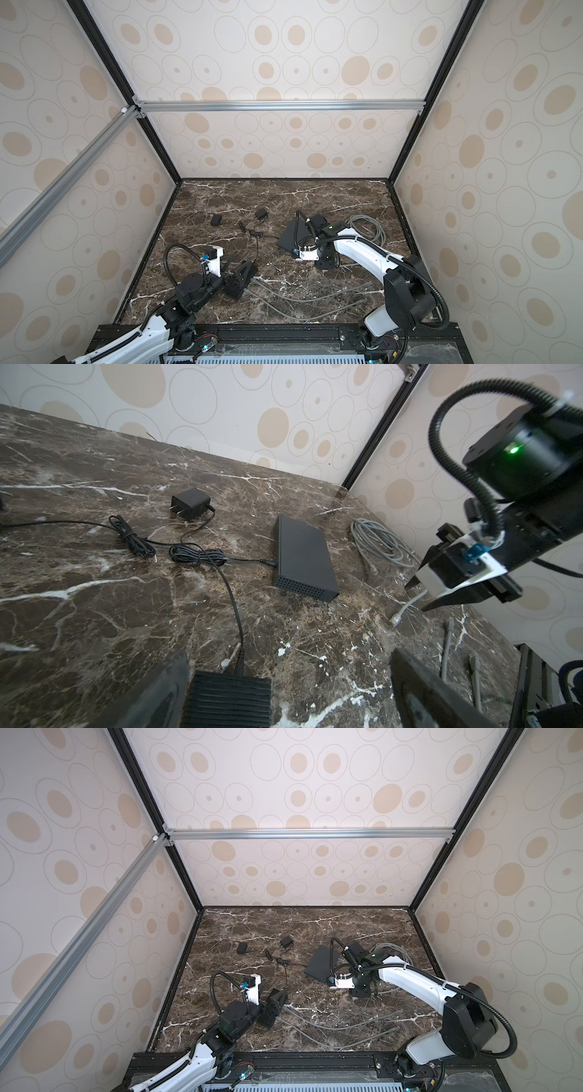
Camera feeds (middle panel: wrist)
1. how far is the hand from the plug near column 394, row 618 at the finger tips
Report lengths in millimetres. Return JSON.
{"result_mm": 329}
